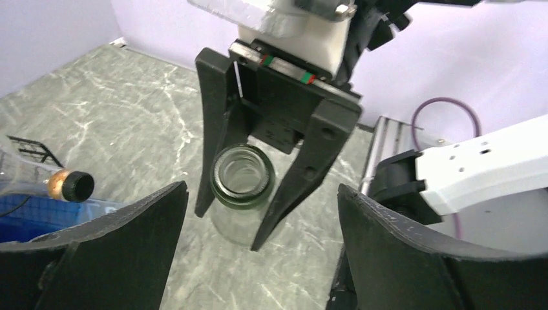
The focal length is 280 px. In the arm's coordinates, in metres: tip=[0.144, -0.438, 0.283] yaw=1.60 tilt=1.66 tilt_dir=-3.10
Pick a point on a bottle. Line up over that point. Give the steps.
Bottle: pixel (29, 177)
Going straight down, the gripper lands at: (261, 189)
Offset right in the picture ≈ -0.208 m
Offset up in the picture ≈ 0.067 m
Picture right, in the arm's axes = (cos(yaw), sin(yaw)) = (cos(1.60), sin(1.60)) = (-0.029, 1.000)
Picture up, in the arm's axes = (-sin(yaw), cos(yaw)) = (-1.000, -0.029)
Move = offset right × picture right + offset up × picture up = -0.208 × (-0.029, 1.000) + 0.067 × (-1.000, -0.029) = (-0.061, -0.210) m
Target = tip + move = (0.144, -0.438) + (-0.061, -0.210) = (0.083, -0.648) m
Length of the move = √((-0.061)² + (-0.210)²) = 0.219 m
Already lined up (within 0.02 m)? 0.219 ≥ 0.02, so no
